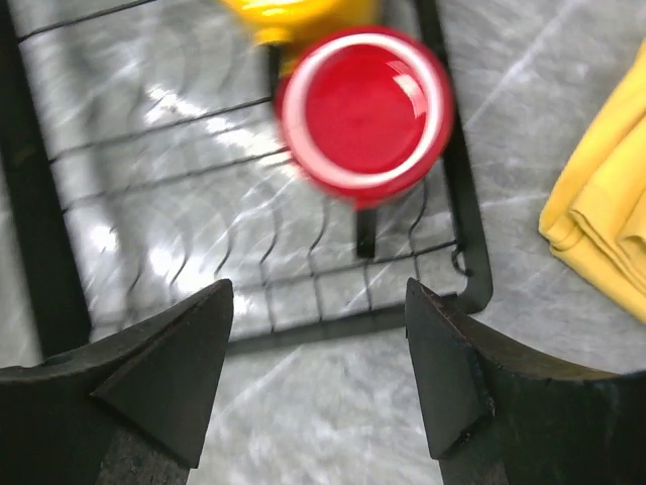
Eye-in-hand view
The dish rack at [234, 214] — how far ahead of the fingertips along the approach axis?
A. 0.24m B. 0.13m C. 0.07m D. 0.47m
B
Horizontal alignment with the dish rack requires moving which way, left or right?
A. left B. right
A
How far ahead of the fingertips is the yellow mug, measured along the gripper's pointing direction?
A. 0.08m B. 0.12m
B
Horizontally speaking, is the yellow mug right of the tool tip?
A. Yes B. No
B
